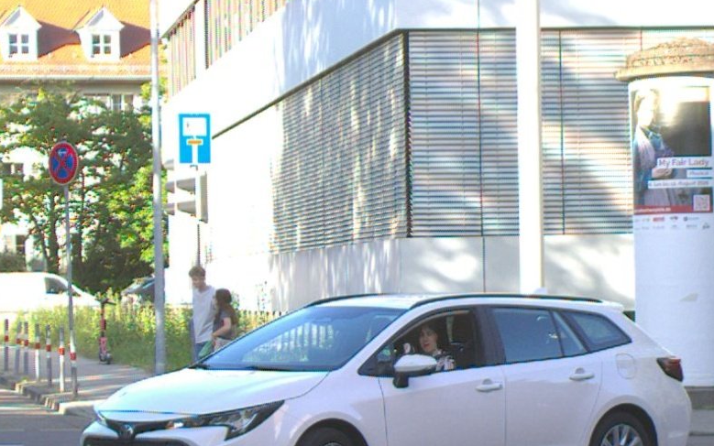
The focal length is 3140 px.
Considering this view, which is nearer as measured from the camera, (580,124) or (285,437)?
(285,437)

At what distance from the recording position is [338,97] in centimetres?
5923

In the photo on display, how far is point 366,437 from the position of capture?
768 inches

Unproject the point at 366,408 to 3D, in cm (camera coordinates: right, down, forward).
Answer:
(6, 115, 1954)

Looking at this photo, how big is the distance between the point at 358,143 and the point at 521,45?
28.6 feet

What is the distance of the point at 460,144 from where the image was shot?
47.2 m

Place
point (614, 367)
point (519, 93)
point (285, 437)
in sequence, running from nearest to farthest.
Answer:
1. point (285, 437)
2. point (614, 367)
3. point (519, 93)

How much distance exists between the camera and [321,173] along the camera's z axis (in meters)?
61.8

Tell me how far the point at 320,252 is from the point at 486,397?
40838 mm

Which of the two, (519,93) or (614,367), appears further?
(519,93)

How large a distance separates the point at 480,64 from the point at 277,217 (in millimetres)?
24377

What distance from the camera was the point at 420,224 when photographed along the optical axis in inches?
1917

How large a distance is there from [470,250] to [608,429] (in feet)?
85.6

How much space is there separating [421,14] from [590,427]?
26.5 meters

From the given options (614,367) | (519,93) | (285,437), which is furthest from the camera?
(519,93)

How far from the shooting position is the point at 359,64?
181 ft

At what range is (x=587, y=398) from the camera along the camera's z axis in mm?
20853

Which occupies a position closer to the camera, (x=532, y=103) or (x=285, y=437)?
(x=285, y=437)

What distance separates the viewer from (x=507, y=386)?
20.3 metres

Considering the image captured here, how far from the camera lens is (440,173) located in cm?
4707

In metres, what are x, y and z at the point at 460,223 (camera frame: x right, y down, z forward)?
(1.56, 0.02, 47.19)

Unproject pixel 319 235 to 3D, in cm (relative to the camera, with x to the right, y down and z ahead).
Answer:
(-75, 26, 6248)

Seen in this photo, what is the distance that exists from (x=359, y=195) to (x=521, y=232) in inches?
359
